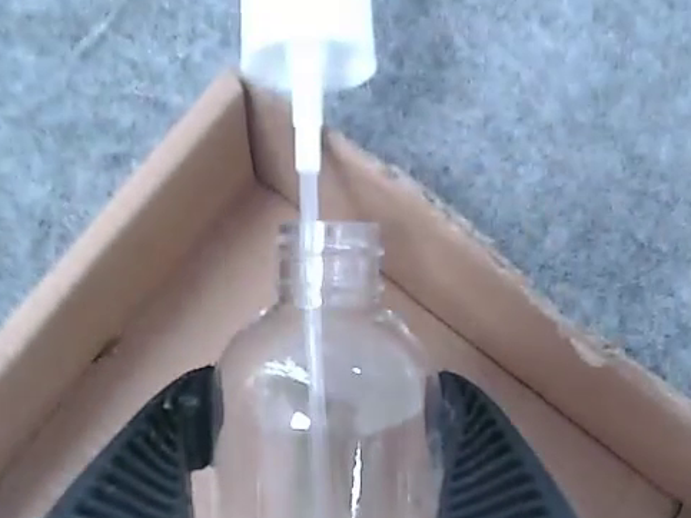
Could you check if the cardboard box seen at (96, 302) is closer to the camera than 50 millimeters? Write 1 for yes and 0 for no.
0

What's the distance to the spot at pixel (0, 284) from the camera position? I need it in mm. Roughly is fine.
about 161 millimeters

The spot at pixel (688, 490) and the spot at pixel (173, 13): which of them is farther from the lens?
the spot at pixel (173, 13)

